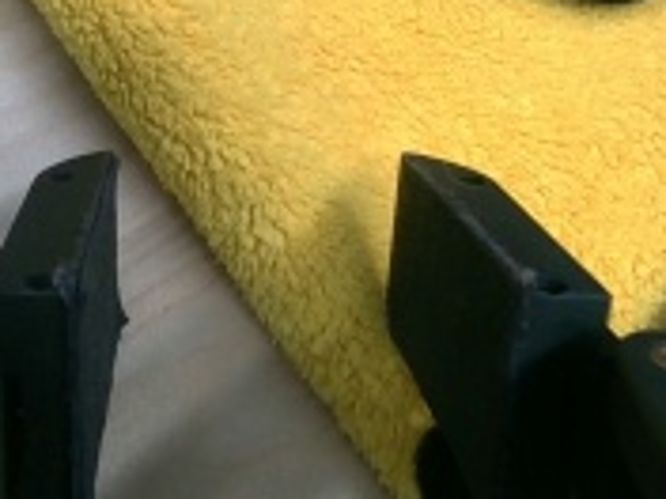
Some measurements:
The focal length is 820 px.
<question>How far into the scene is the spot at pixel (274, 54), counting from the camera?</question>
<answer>The spot at pixel (274, 54) sits about 12.6 cm away.</answer>
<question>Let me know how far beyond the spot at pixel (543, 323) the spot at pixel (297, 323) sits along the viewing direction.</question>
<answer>Approximately 3.9 cm.</answer>
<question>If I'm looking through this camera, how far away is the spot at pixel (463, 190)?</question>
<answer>The depth is 8.9 cm.</answer>
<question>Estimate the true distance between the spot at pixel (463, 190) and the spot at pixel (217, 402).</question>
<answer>My estimate is 4.5 cm.</answer>
